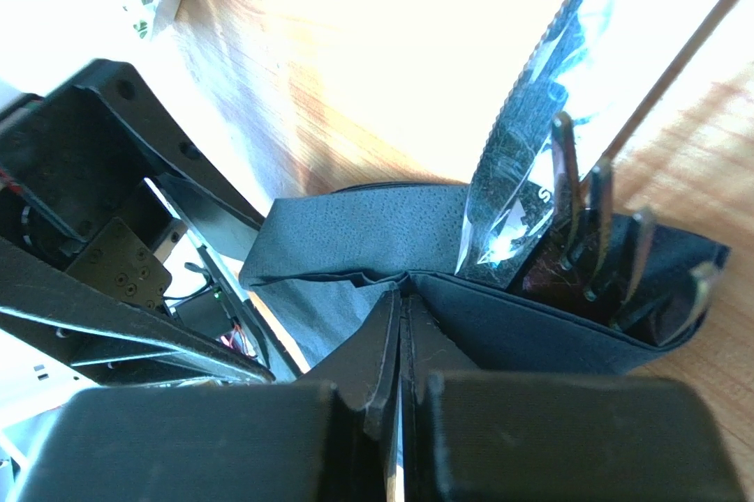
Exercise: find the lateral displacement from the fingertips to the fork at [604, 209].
0.035 metres right

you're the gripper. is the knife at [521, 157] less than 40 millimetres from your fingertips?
no

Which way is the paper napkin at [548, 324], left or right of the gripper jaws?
right

